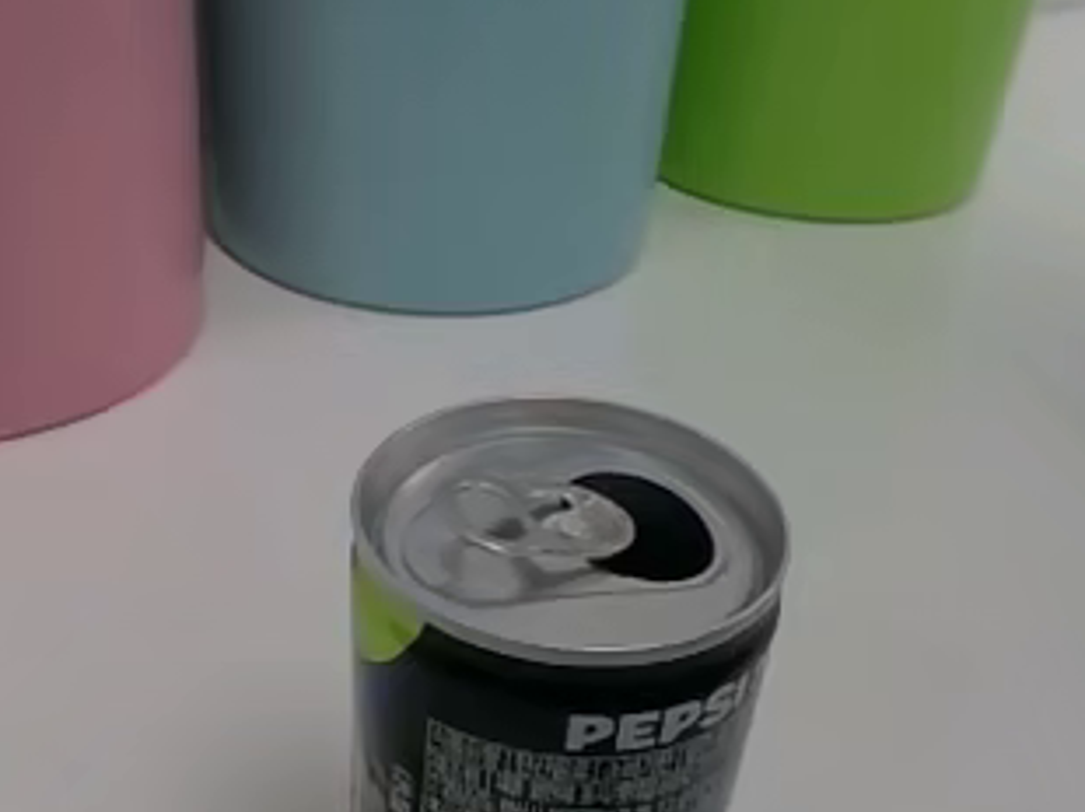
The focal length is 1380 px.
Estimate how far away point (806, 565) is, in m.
0.33
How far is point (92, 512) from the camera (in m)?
0.33
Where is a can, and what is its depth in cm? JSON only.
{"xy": [554, 670], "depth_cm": 14.9}
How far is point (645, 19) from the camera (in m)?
0.39
